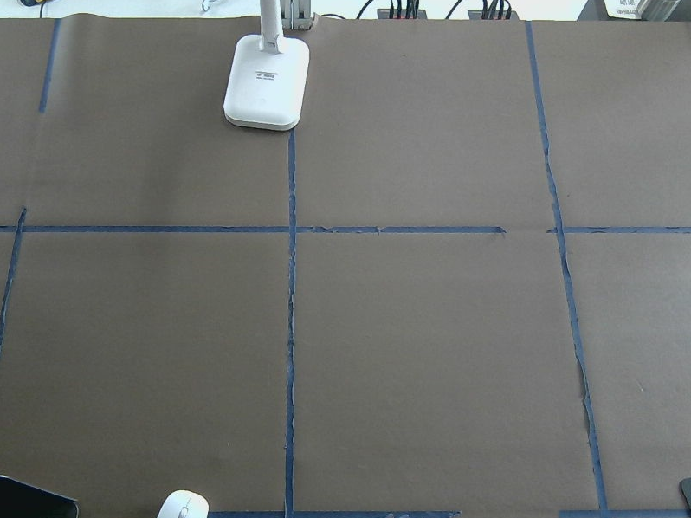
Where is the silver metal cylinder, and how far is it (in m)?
(657, 5), 1.076 m
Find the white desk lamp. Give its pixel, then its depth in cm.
(265, 89), 96.3 cm
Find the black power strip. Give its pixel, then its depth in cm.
(496, 12), 112.1 cm
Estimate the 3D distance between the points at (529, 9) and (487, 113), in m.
0.378
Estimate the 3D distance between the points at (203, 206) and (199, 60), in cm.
28.1
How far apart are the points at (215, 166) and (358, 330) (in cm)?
34.0
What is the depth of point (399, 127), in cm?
96.6
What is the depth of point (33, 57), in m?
1.007
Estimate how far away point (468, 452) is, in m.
0.789
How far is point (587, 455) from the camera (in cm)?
78.7
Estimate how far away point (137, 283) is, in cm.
86.4
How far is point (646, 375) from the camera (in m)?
0.822
